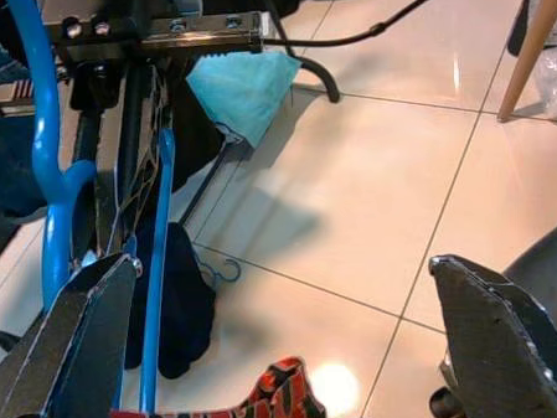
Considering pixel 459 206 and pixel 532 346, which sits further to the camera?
pixel 459 206

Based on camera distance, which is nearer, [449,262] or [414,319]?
[449,262]

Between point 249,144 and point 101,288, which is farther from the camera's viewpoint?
point 249,144

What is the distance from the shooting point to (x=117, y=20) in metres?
0.175

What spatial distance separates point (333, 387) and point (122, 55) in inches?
33.55

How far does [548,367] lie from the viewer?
0.075 m

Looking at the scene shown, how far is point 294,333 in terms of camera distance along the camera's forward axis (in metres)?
0.999

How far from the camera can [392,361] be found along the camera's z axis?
0.940 meters

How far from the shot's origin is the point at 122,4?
7.05 inches

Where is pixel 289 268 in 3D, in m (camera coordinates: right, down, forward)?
(0.022, 0.126, 1.082)

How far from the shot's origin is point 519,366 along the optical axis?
80mm

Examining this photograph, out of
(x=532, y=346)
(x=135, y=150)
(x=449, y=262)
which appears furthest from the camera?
(x=135, y=150)

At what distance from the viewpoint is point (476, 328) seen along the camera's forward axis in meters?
0.095

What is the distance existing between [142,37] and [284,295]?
902mm

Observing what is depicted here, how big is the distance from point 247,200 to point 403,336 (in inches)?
18.67

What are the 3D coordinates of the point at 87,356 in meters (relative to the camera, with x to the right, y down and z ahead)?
(-0.030, 0.023, 0.078)

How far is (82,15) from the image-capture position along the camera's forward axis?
6.96 inches

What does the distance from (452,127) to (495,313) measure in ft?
3.633

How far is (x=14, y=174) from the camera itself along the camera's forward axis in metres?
0.736

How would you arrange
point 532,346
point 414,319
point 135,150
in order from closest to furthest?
point 532,346, point 135,150, point 414,319

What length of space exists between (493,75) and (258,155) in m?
0.567

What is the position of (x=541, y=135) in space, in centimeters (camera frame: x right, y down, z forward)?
(53.0, -14.9, 104.6)

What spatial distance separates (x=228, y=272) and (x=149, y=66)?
94.7 centimetres
